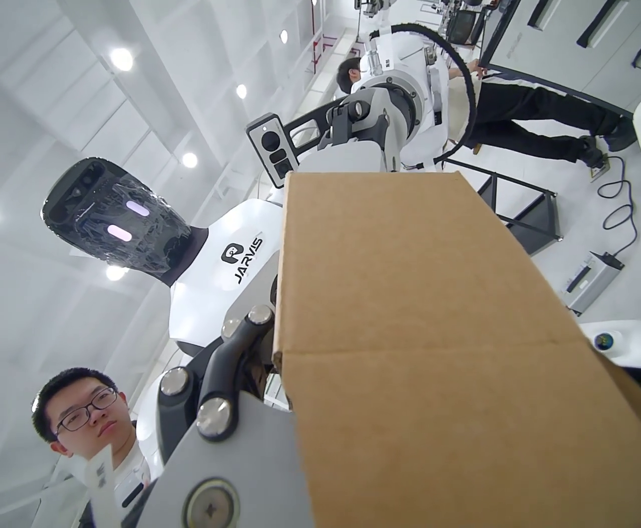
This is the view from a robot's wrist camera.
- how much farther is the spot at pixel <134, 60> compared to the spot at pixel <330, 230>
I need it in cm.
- 317 cm more distance.
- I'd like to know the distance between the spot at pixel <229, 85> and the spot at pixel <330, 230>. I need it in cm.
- ~549 cm
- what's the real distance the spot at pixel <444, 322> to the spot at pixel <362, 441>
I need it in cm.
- About 3 cm.
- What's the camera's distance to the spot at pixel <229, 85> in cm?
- Looks like 428 cm.
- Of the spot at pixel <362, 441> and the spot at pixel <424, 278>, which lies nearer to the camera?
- I'd say the spot at pixel <362, 441>.
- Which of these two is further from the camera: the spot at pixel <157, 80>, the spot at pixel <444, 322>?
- I'd go with the spot at pixel <157, 80>.
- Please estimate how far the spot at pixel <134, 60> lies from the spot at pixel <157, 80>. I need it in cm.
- roughly 37 cm
